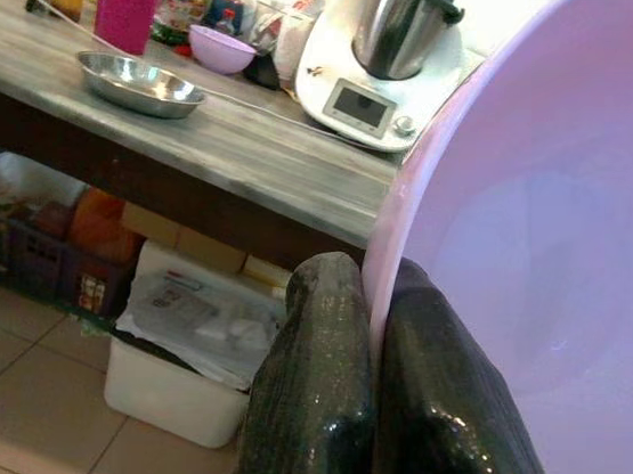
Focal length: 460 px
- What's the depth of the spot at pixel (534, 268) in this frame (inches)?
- Approx. 5.1 inches
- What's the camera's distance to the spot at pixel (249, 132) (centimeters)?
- Approx. 66.4 centimeters
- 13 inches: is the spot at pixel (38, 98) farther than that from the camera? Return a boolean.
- True
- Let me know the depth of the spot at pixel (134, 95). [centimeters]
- Approx. 52.3 centimeters
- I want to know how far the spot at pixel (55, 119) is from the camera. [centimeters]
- Approx. 49.3 centimeters
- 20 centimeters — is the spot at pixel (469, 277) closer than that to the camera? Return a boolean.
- True
